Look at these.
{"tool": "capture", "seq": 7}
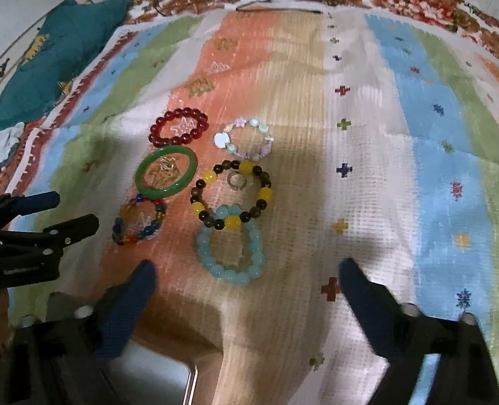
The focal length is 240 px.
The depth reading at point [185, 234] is 21.7 centimetres.
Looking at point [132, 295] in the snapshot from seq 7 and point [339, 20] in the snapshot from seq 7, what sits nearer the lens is point [132, 295] in the snapshot from seq 7.
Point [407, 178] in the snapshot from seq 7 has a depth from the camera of 19.8 centimetres.
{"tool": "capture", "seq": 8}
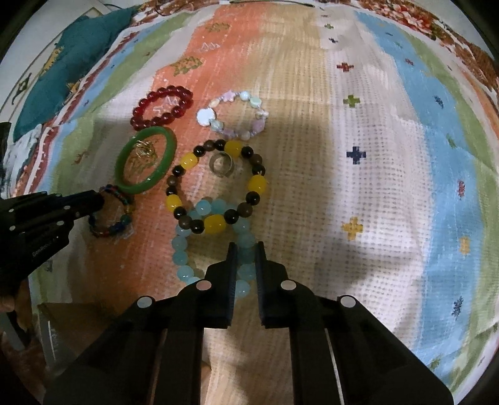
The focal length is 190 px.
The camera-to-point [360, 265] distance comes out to 10.8 centimetres.
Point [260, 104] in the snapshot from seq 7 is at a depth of 27.4 centimetres.
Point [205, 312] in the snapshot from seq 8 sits 6.6 centimetres from the camera.
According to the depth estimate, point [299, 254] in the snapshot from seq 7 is 19.3 centimetres from the camera.
